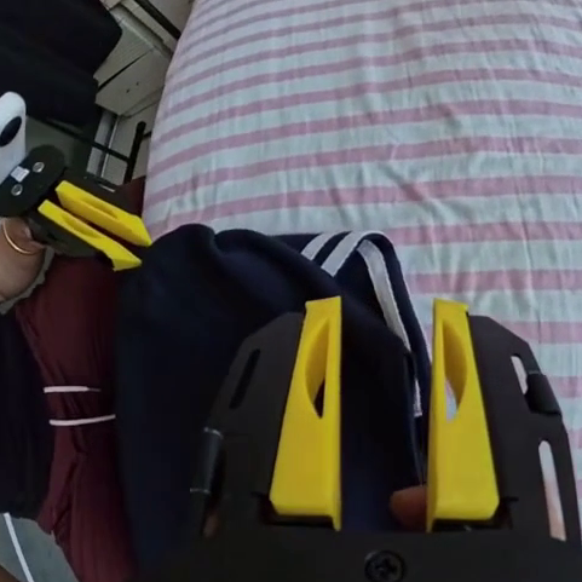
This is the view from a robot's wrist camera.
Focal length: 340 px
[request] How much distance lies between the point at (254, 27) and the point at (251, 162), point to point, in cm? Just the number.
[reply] 22.0
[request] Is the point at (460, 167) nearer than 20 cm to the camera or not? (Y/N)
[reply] N
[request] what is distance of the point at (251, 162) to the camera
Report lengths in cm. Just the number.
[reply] 34.1
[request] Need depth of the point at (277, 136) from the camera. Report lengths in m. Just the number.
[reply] 0.332
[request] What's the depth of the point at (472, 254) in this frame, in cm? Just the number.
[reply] 22.6
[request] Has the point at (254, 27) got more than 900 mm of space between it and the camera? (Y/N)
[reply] N
